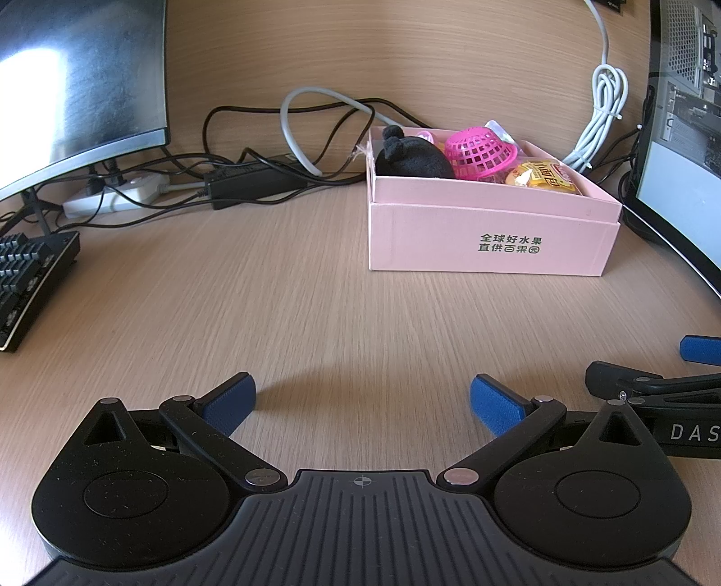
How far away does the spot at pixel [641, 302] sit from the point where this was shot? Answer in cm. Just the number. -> 20.1
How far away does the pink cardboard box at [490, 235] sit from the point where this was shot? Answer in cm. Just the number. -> 21.0
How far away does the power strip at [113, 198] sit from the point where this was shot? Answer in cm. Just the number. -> 35.1
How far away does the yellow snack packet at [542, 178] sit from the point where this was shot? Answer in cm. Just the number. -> 22.3
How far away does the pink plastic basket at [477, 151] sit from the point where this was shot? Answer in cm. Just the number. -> 26.1
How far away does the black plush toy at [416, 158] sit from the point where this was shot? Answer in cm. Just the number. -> 23.4
